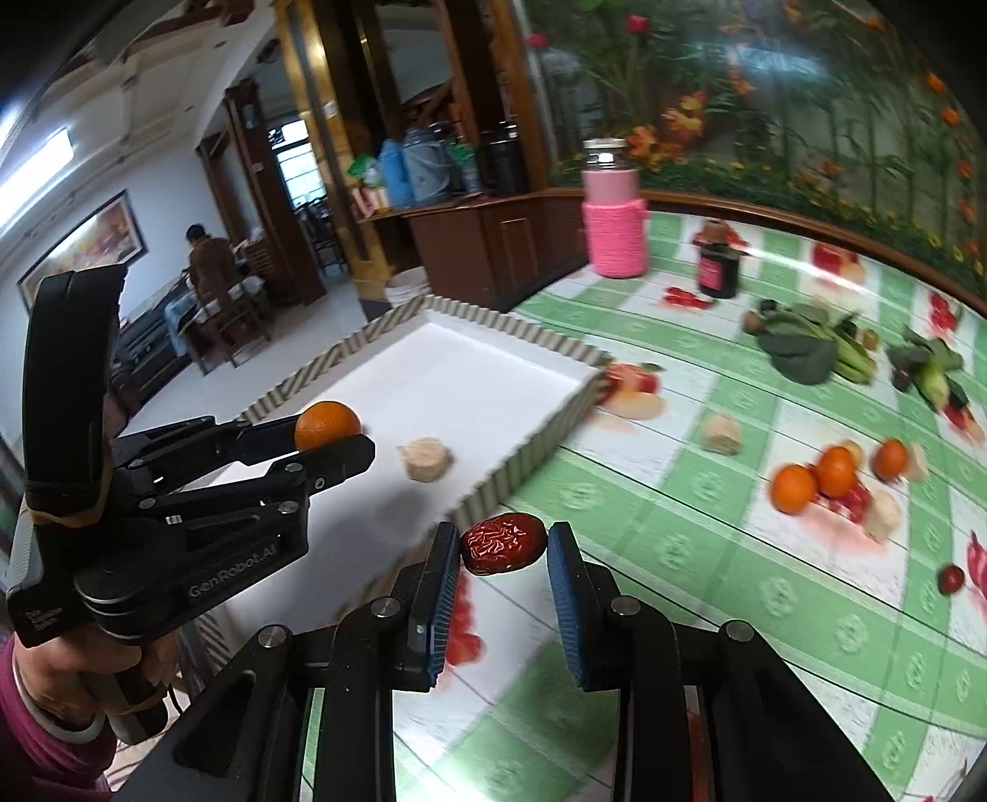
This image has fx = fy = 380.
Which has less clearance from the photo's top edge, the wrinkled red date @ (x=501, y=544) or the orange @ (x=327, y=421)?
the orange
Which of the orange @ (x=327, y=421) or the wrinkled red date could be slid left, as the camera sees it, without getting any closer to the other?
the orange
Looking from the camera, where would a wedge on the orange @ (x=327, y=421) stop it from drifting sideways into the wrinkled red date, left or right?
right
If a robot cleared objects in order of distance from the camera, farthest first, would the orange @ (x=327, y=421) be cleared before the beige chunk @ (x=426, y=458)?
no
